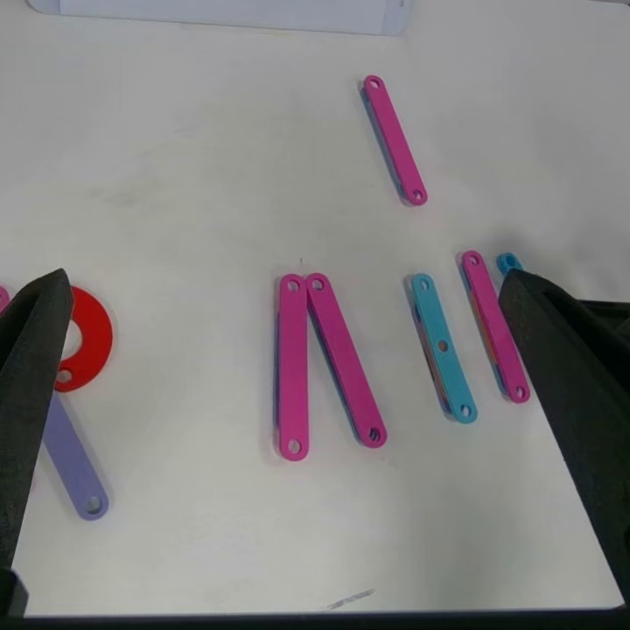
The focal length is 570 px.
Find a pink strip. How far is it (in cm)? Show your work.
Location: (476, 268)
Endpoints: (469, 251), (520, 403)
Span in pixels = sqrt((520 - 469)^2 + (403 - 251)^2) = 160 px
Actual span: about 12.9 cm
Distance from the camera = focal length * actual span / span in pixels = 570 * 12.9 / 160 = 46.0 cm
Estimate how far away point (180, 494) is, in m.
0.339
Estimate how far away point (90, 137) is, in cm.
40.3
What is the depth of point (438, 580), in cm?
37.2
